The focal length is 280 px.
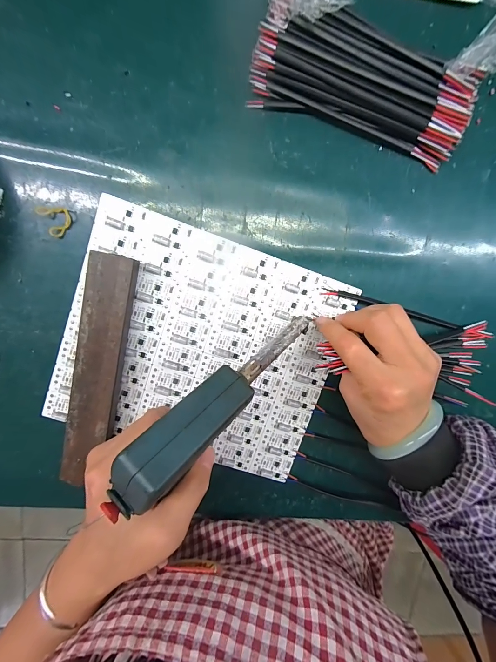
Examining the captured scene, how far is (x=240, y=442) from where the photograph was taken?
10.87 inches

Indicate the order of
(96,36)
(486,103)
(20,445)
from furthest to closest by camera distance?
(20,445) > (486,103) > (96,36)

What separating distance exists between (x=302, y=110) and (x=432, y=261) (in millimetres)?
175

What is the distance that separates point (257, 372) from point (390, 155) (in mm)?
222

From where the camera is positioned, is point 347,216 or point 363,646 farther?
point 347,216

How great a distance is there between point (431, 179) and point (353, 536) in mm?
405

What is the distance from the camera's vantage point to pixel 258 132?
0.771ft

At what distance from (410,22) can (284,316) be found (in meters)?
0.256

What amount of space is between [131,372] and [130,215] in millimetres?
137

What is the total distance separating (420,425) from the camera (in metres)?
0.217

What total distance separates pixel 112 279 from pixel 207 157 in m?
0.127

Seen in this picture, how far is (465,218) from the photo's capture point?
0.848 feet

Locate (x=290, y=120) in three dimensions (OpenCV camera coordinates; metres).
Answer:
(0.035, -0.175, 0.235)

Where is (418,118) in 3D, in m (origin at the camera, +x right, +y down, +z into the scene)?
(0.137, -0.171, 0.228)

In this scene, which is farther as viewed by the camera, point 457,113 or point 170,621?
point 457,113

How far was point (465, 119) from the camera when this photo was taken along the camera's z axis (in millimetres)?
227

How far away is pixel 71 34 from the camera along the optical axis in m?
0.213

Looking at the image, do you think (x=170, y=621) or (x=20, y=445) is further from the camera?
(x=20, y=445)

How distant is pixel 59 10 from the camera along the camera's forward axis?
0.209 meters

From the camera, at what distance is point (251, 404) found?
0.892 feet

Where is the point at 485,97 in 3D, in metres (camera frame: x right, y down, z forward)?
(0.203, -0.199, 0.242)

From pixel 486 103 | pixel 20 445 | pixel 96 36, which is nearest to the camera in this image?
pixel 96 36

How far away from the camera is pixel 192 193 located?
24.1cm
